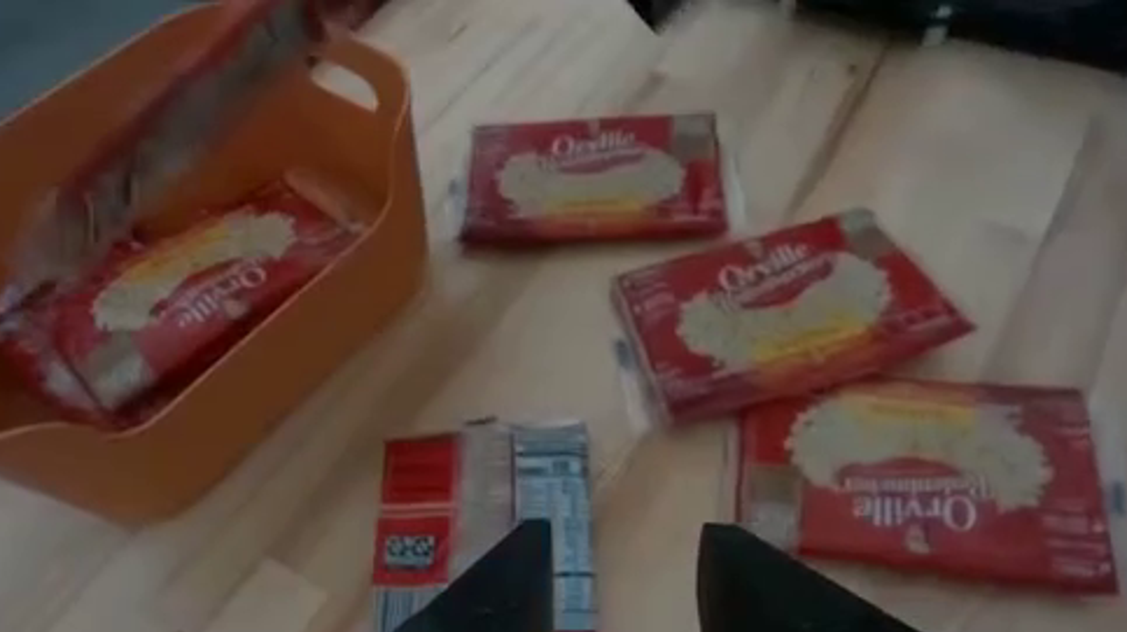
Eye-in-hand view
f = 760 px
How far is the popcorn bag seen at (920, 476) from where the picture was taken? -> Around 35.4 centimeters
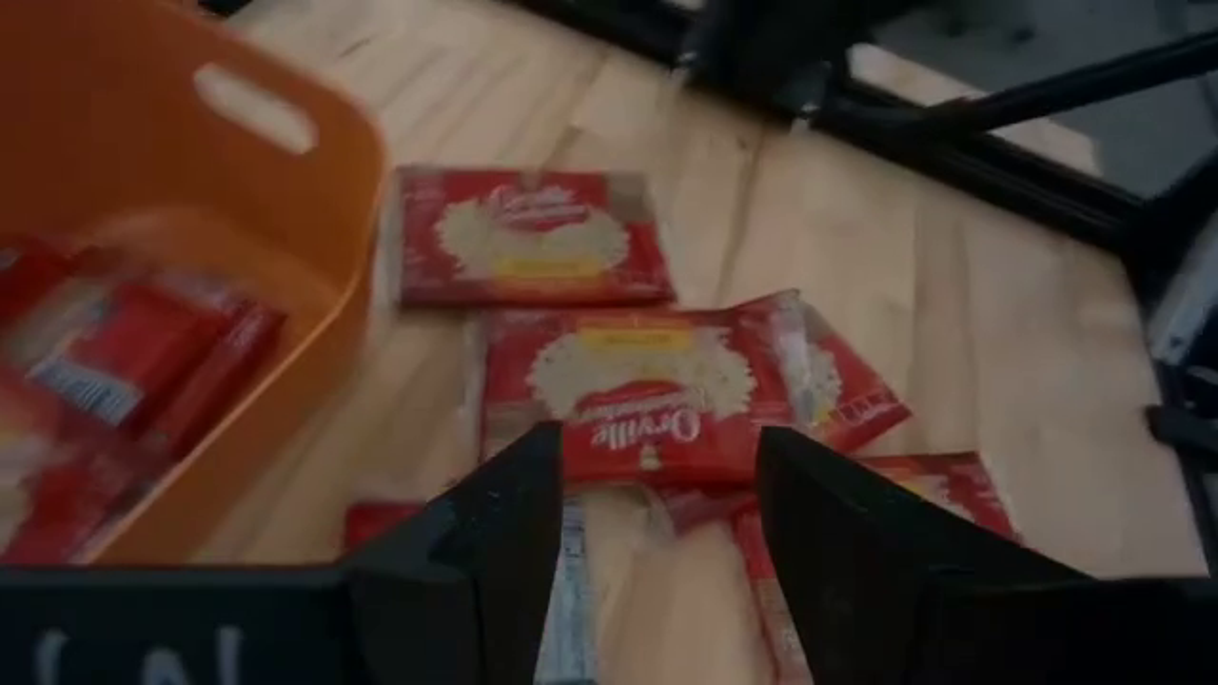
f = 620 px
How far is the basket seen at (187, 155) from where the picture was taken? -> Around 29.8 centimeters
